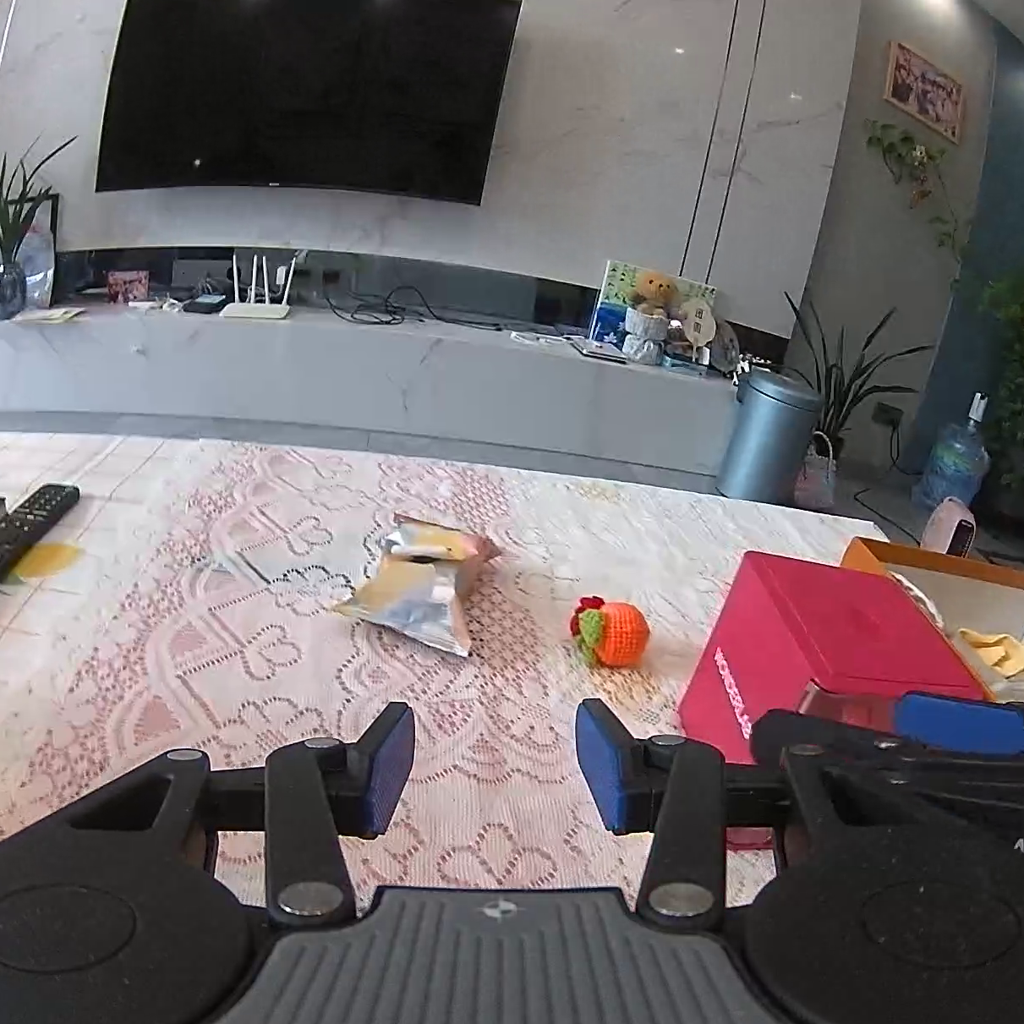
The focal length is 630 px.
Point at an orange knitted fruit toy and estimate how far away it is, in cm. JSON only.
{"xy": [610, 635], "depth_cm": 39.4}
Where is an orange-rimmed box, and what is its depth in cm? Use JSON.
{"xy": [982, 597], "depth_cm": 42.0}
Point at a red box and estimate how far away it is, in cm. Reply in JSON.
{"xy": [798, 624], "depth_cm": 27.2}
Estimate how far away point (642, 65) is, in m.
1.418
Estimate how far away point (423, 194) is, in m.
1.533
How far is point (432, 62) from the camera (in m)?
1.308
